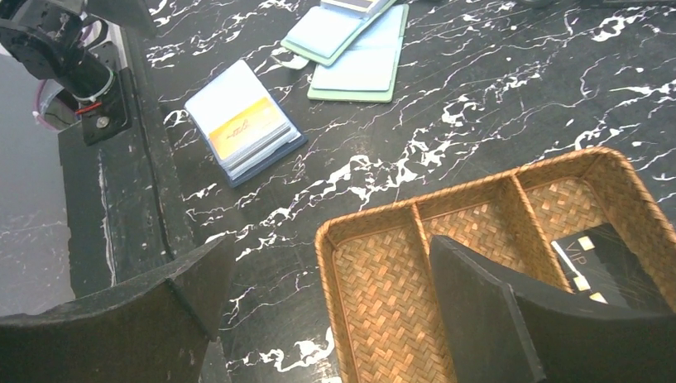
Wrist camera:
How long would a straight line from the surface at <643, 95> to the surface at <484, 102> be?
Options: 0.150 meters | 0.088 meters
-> 0.150 meters
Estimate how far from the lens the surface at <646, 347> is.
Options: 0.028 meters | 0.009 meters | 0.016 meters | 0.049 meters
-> 0.049 meters
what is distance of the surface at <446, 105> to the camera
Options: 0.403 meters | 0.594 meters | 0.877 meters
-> 0.403 meters
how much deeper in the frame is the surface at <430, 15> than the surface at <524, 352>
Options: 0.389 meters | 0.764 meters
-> 0.389 meters
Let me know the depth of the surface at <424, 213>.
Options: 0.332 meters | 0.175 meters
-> 0.332 meters
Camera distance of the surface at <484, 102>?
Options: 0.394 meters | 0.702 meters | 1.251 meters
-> 0.394 meters
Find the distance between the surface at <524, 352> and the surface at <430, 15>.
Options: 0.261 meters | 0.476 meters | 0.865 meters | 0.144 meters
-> 0.476 meters
